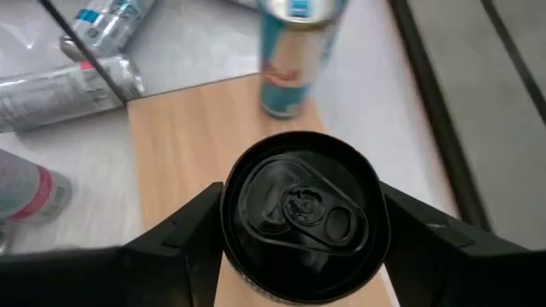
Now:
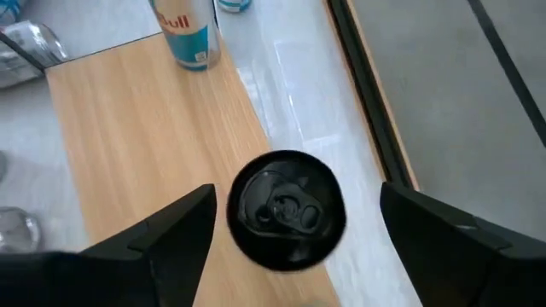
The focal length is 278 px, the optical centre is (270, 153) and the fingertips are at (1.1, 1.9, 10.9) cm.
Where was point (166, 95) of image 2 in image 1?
[245, 136]
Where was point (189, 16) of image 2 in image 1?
[300, 73]
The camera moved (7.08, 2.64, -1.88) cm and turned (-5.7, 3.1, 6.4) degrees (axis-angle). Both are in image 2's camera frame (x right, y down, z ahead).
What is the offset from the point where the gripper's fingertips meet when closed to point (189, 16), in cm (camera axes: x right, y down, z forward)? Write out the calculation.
In image 1: (300, 73)
Lens distortion: small
Corrected for the turn = (300, 73) rotated by (5.7, -3.1, -6.4) degrees = (275, 40)
Disparity in x = 275 - 189 = 86 px
Pixels from centre = 275 - 270 = 5 px
Depth = (focal length · move right - pixels from centre · move ahead) / disparity = (278 · 7.08 - 5 · (-1.88)) / 86 = (1968.24 - (-9.4)) / 86 = 1977.64 / 86 = 23.0 cm
Right of the camera = (x - centre x) · depth / focal length = (189 - 270) · 23.0 / 278 = -6.7 cm
Down from the camera = (y - centre y) · depth / focal length = (16 - 153) · 23.0 / 278 = -11.3 cm
From the fingertips = (right, down, depth) - fingertips = (-6.7, -11.3, 23.0) - (1.1, 1.9, 10.9) = (-7.8, -13.2, 12.1) cm
Between the fingers? no
